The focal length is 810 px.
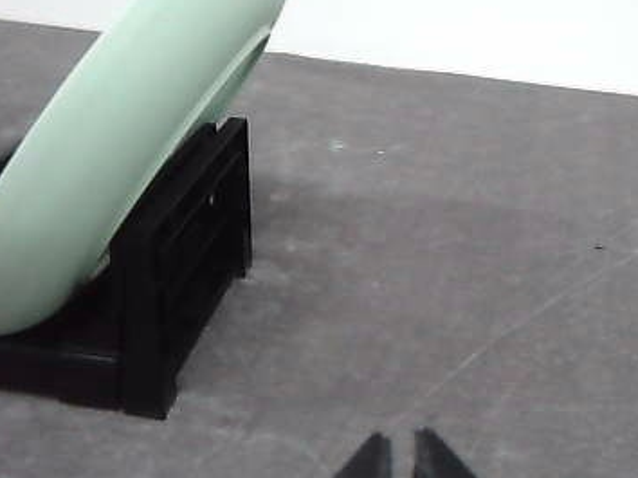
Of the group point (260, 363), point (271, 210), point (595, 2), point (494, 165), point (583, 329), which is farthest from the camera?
point (595, 2)

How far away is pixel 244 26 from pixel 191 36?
2.8cm

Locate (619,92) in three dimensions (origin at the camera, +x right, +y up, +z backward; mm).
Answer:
(255, 125, -677)

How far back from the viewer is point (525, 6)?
0.663m

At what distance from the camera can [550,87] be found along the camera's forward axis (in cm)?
68.5

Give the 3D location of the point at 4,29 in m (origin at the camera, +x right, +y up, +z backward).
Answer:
(-0.267, 0.179, -0.740)

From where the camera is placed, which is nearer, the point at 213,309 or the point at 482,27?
the point at 213,309

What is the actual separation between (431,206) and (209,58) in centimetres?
24.5

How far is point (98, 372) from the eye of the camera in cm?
31.3

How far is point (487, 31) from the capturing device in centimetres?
67.9

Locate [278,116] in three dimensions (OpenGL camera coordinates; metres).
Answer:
(-0.029, 0.088, -0.596)

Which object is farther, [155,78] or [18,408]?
[18,408]

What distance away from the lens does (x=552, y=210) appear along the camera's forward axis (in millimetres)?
481

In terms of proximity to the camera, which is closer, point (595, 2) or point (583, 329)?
point (583, 329)

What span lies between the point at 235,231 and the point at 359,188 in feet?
0.427

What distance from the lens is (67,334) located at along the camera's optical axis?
0.317 m

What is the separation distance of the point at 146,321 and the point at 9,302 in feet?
0.154

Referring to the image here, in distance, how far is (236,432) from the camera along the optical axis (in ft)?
1.012

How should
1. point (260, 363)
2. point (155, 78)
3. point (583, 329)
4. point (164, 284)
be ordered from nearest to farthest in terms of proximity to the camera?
1. point (155, 78)
2. point (164, 284)
3. point (260, 363)
4. point (583, 329)

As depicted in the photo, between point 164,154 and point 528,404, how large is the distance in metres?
0.174

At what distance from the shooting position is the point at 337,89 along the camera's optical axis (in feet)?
2.145

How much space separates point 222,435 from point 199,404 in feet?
0.068

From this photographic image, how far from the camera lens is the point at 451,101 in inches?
25.20
